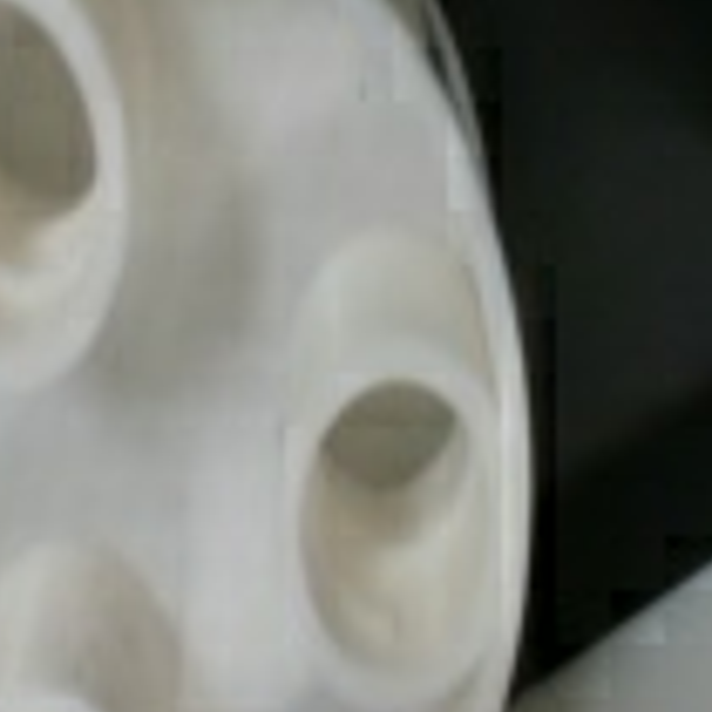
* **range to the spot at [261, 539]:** 6.4 inches
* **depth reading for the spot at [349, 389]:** 5.3 inches
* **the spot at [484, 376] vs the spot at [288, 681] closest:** the spot at [484, 376]
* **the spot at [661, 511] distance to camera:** 6.9 inches
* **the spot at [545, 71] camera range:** 6.1 inches
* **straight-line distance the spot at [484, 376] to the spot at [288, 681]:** 2.0 inches
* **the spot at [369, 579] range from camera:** 6.0 inches
